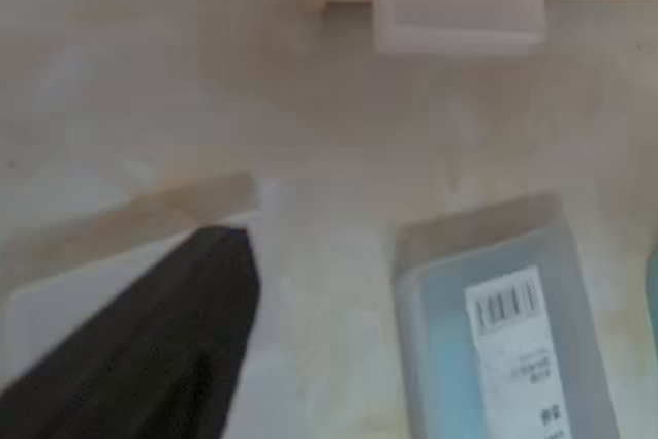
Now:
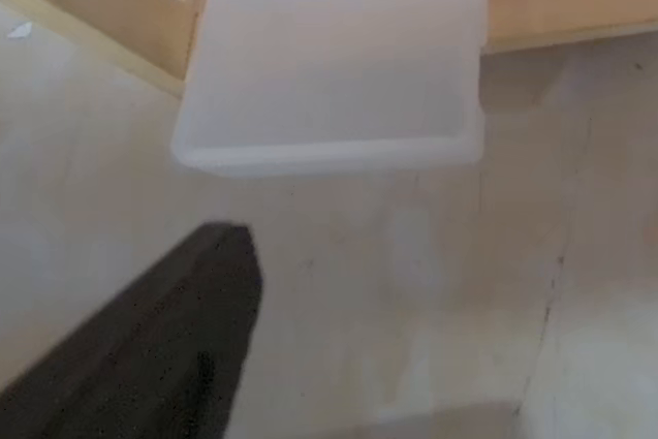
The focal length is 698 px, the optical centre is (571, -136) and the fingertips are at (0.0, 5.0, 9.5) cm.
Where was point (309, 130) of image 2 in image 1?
[461, 24]
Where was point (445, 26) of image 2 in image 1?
out of view
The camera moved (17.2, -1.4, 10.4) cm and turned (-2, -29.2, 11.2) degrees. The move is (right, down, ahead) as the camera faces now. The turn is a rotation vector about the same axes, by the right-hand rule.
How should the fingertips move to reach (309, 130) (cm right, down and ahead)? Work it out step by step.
Same point in image 1: (461, 24)
Lens distortion: small
With the camera's turn undone = (461, 24) rotated by (2, 29.2, -11.2) degrees = (860, -10)
Parallax in x = 860 - 309 = 551 px
Pixels from centre = 860 - 571 = 289 px
Depth = (focal length · move right - pixels from centre · move ahead) / parallax = (698 · 17.2 - 289 · 10.4) / 551 = (12005.6 - 3005.6) / 551 = 9000 / 551 = 16.3 cm
Right of the camera ≈ -6.1 cm
Down from the camera ≈ 5.8 cm
Offset = (right, down, depth) - fingertips = (-6.1, 5.8, 16.3) - (0.0, 5.0, 9.5) = (-6.1, 0.8, 6.8) cm
Between the fingers? no
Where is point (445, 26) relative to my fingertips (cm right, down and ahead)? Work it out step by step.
Same point in image 1: out of view, so can't triangulate
Depth by eye ≈ 17.6 cm
Right of the camera ≈ -3.2 cm
Down from the camera ≈ 3.8 cm
Offset = (right, down, depth) - fingertips = (-3.2, 3.8, 17.6) - (0.0, 5.0, 9.5) = (-3.2, -1.2, 8.1) cm
Between the fingers? no
